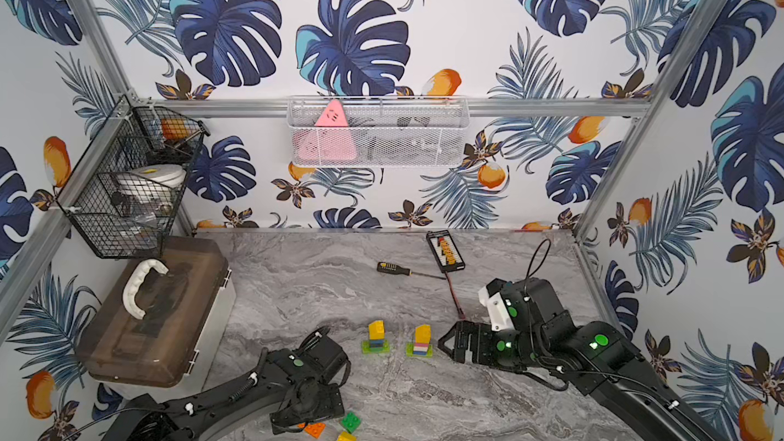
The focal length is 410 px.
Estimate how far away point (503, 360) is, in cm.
62.9
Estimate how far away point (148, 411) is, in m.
0.446
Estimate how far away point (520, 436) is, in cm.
86.2
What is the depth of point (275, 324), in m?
1.031
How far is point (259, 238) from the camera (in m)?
1.220
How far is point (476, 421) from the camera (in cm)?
87.9
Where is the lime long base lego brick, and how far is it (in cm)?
(367, 346), 96.6 cm
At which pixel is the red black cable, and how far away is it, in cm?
(450, 281), 111.3 cm
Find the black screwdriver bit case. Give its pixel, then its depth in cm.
(448, 257), 114.8 cm
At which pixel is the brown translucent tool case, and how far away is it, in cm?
(163, 293), 85.9 cm
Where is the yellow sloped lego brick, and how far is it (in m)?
(346, 440), 0.827 m
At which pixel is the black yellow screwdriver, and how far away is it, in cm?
(382, 266), 111.7 cm
